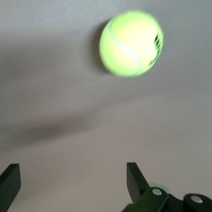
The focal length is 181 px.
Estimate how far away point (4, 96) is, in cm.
22.8
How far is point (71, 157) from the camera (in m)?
0.279
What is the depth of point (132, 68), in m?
0.188
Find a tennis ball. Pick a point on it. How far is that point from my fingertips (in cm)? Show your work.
Where the fingertips would meet: pixel (73, 166), depth ≈ 16.4 cm
Tennis ball: pixel (131, 44), depth ≈ 17.6 cm
Forward = object depth - fingertip depth = 17.6 - 16.4 = 1.2 cm
Right of the fingertips ≈ 5.6 cm
Down from the fingertips ≈ -11.5 cm
Distance = √(forward² + right² + down²) = √(1.2² + 5.6² + (-11.5)²) = 12.8 cm
